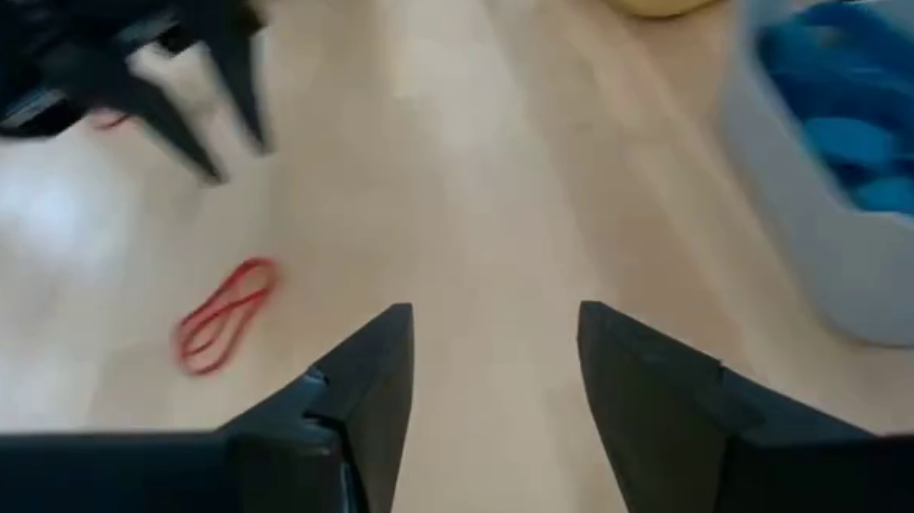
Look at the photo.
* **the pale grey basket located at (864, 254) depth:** 19.9 cm
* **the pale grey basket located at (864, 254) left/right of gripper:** right
